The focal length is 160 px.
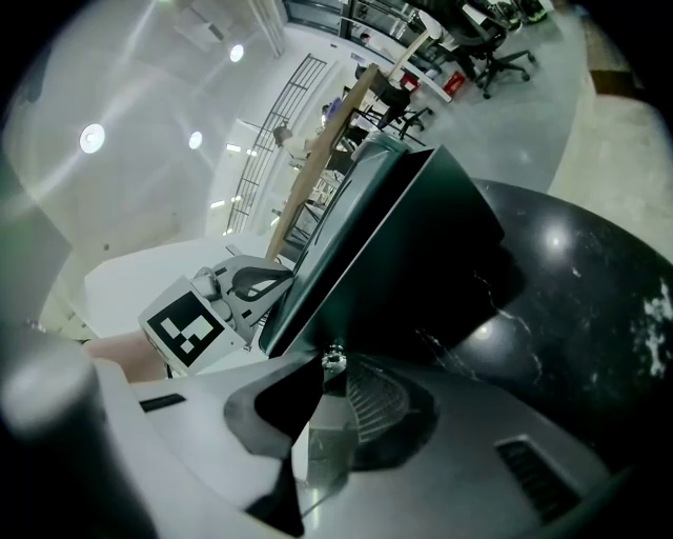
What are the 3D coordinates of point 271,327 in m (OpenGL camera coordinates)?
(-0.091, -0.078, -0.207)

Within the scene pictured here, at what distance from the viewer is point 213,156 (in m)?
4.02

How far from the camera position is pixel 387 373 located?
7.6 cm

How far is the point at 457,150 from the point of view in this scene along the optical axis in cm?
85.4

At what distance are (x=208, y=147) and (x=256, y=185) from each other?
2199 millimetres

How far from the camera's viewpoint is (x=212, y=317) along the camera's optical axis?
125 millimetres

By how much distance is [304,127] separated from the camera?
3972mm

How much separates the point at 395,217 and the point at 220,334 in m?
0.17

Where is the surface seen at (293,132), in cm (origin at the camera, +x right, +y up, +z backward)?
(-132.4, 435.7, -389.5)

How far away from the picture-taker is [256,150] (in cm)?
426.4

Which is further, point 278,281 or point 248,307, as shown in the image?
point 278,281

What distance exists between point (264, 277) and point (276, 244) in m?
0.50

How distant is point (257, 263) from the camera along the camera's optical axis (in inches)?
8.28

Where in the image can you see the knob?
(333, 361)

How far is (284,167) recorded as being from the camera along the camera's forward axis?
4.71m

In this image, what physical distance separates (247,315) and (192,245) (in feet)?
12.05
